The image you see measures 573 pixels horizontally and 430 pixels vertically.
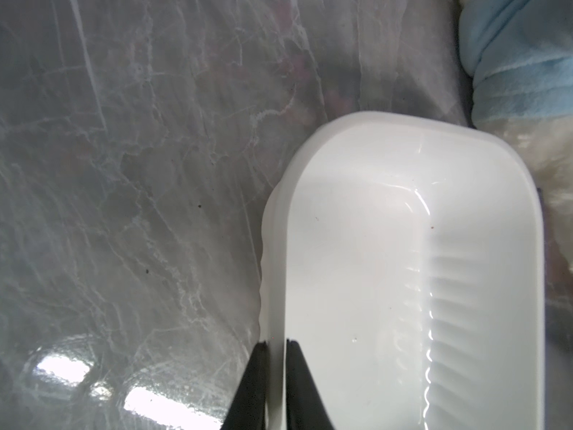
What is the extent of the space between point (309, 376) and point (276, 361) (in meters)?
0.014

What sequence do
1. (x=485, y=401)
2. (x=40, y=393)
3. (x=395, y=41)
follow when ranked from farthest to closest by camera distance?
(x=395, y=41)
(x=485, y=401)
(x=40, y=393)

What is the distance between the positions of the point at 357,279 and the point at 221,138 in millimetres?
121

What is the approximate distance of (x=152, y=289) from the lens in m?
0.134

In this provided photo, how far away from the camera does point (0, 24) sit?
0.377 feet

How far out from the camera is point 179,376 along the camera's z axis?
5.43 inches

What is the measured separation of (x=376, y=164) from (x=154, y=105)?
13.5 cm

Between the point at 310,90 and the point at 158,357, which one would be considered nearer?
the point at 158,357

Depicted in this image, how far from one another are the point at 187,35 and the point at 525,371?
10.57 inches

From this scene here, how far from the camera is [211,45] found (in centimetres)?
14.8

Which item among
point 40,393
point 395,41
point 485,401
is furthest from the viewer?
point 395,41

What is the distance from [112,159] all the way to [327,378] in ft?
0.572

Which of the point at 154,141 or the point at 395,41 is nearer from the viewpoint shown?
the point at 154,141

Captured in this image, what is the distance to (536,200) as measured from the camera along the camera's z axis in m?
0.134

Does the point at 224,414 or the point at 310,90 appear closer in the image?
the point at 224,414

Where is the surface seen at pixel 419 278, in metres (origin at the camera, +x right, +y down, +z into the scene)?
(0.095, 0.043, 0.176)

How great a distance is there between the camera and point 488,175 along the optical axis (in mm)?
137

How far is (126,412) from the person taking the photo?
129 millimetres

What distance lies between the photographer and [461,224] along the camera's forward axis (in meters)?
0.163

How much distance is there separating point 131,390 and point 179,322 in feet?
0.132

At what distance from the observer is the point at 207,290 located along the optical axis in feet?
0.472

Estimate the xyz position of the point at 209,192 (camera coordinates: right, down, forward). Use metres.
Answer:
(-0.047, -0.013, 0.145)

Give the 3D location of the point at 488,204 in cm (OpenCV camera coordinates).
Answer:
(12.0, -0.6, 14.7)
